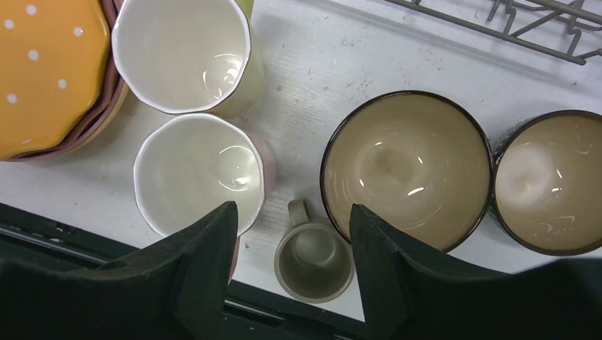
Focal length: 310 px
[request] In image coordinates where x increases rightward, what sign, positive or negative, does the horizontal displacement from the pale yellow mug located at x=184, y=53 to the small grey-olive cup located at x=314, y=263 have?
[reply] Positive.
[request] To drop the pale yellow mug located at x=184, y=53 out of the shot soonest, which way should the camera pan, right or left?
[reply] Right.
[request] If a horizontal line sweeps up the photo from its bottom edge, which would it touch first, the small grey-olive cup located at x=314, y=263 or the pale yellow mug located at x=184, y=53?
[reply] The small grey-olive cup.
